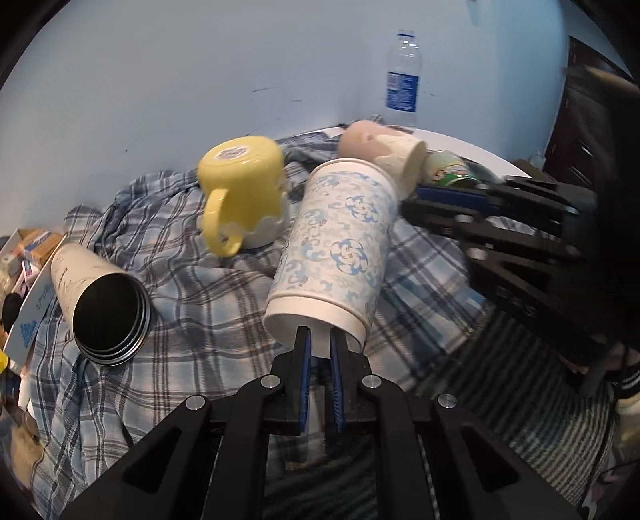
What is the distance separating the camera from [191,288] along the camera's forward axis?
0.209m

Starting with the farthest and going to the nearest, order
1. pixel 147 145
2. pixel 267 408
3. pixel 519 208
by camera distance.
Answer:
1. pixel 147 145
2. pixel 519 208
3. pixel 267 408

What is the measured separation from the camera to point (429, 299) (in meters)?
0.199

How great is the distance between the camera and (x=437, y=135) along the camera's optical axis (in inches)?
18.60

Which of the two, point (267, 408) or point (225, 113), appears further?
point (225, 113)

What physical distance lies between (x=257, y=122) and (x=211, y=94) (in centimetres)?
10.6

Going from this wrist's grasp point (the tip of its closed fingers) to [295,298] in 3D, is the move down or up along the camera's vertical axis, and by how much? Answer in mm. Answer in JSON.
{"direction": "up", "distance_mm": 21}

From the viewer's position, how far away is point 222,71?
0.919 ft

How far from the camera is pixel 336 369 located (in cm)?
8.7

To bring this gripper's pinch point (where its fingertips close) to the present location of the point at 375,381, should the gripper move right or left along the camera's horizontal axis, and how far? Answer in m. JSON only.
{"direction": "right", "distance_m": 0.019}

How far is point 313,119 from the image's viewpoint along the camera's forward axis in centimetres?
43.9

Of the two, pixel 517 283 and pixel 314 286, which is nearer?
pixel 517 283

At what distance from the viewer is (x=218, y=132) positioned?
35.9 cm

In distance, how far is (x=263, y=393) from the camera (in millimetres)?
71

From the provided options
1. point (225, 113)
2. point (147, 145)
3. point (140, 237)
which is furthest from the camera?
point (225, 113)

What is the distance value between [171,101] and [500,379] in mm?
518

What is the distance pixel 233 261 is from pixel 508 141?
166.6 cm

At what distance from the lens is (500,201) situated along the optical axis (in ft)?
0.392

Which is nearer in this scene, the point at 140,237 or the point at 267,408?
the point at 267,408

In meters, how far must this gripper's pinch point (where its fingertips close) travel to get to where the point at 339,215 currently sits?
0.067

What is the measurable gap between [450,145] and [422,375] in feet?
1.628

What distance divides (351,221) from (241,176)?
0.356 feet

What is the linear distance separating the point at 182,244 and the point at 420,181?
0.307m

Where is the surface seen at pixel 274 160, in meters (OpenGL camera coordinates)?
(-0.039, 0.096, -0.198)

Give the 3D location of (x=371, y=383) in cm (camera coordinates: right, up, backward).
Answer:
(1.7, -3.8, -7.6)

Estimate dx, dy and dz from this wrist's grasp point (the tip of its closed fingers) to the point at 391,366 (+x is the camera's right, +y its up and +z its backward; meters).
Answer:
(0.053, -0.036, -0.034)

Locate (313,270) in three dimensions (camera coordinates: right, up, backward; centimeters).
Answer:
(-0.3, 0.0, -12.3)
